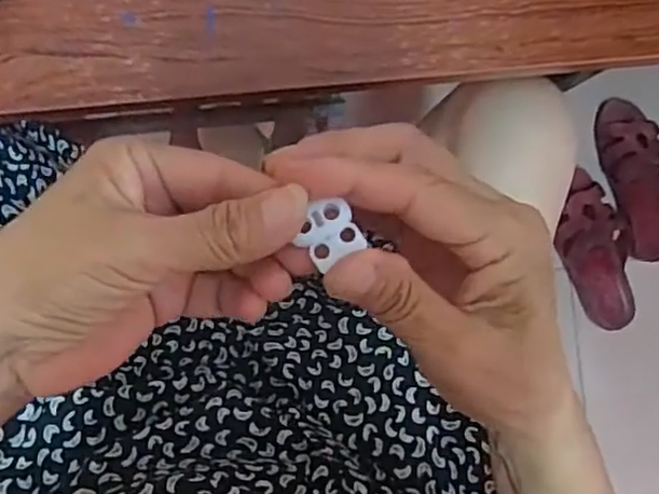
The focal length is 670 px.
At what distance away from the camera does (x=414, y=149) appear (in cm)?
24.7

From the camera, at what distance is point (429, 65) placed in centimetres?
36.2

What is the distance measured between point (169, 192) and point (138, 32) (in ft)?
0.444

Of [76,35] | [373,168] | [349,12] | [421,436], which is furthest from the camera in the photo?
[421,436]

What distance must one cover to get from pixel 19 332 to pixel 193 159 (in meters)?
0.083

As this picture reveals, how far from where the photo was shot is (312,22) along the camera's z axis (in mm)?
350

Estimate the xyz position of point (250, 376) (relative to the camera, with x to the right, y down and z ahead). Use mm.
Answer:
(-60, 98, 490)

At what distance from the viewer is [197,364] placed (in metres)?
0.489

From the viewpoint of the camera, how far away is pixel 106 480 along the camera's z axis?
1.254ft

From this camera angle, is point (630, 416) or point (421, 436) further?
point (630, 416)

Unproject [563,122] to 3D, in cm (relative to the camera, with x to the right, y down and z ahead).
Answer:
(16.6, -8.8, 50.4)

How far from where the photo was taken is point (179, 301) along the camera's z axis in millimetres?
257

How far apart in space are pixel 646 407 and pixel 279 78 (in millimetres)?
935

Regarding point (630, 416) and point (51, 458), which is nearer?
point (51, 458)

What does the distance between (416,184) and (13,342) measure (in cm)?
13.9

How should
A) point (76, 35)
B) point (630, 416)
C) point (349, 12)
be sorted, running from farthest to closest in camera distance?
point (630, 416), point (349, 12), point (76, 35)

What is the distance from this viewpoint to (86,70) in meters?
0.327

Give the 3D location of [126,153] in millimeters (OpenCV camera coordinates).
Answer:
(-71, -32, 231)

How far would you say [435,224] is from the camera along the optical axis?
0.752 ft

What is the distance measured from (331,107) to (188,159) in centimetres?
59.0

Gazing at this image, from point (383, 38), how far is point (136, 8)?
0.414ft

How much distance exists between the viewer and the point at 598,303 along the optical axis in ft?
3.055

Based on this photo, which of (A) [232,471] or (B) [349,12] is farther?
(A) [232,471]
